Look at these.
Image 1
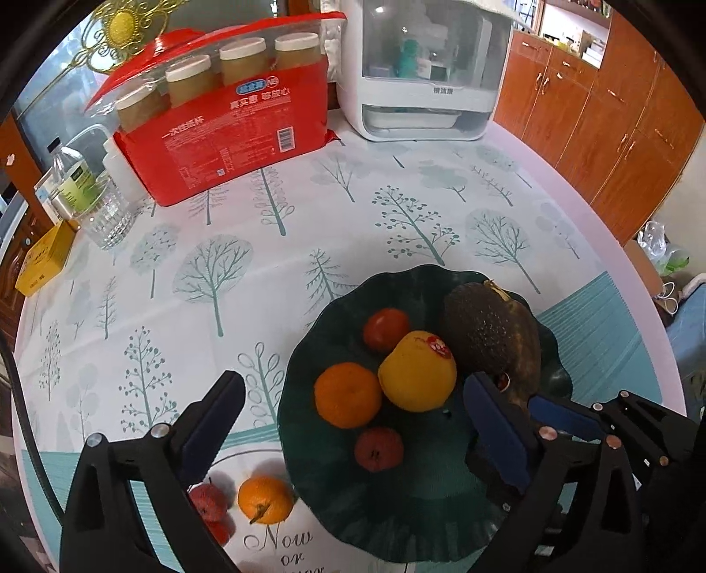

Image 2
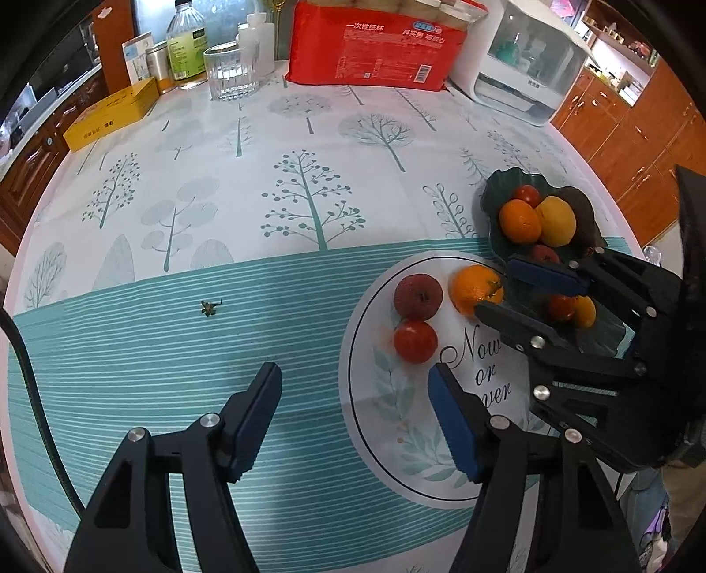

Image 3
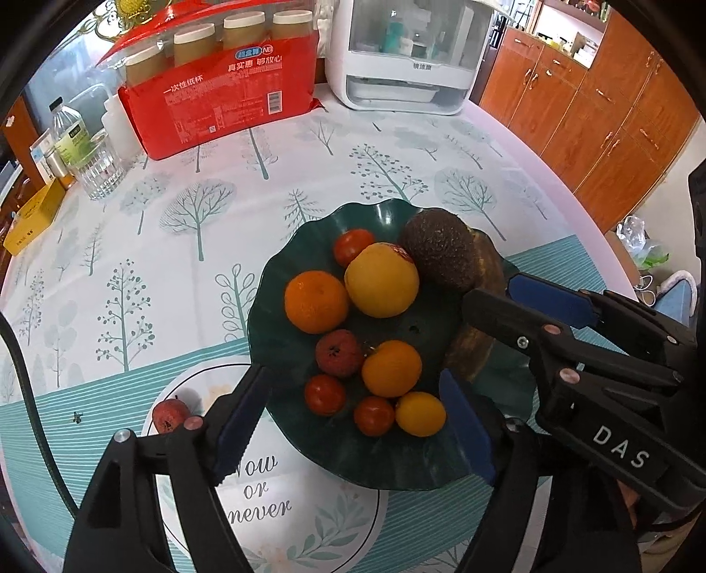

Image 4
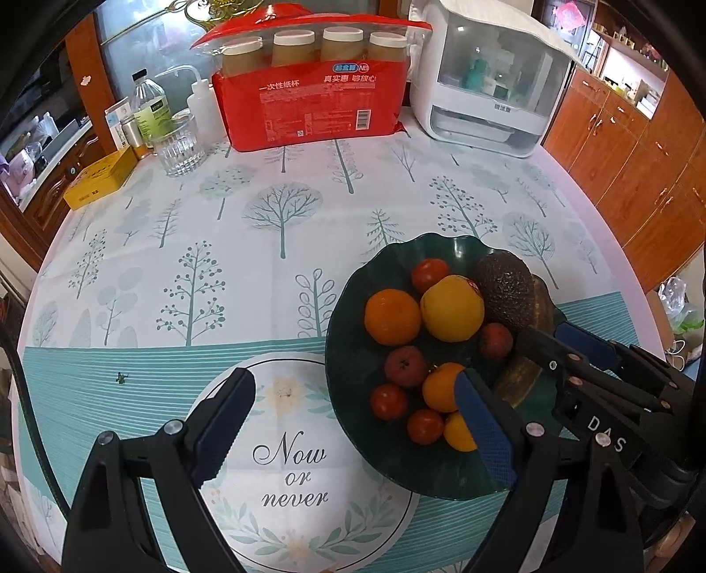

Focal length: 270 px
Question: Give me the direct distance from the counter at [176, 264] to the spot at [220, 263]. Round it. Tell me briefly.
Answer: ~6cm

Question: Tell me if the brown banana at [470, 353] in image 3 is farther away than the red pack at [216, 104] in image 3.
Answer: no

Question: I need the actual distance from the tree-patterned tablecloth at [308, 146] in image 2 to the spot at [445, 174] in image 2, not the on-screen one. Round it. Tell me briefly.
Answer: Somewhere around 15cm.

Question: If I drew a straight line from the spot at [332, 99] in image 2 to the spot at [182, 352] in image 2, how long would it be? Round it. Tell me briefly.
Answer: They're about 36cm apart.

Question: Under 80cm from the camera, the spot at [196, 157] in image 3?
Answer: yes

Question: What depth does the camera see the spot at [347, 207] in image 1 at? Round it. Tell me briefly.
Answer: Estimated at 30cm.

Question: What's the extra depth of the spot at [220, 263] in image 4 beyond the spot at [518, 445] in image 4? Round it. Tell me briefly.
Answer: 20cm, approximately.

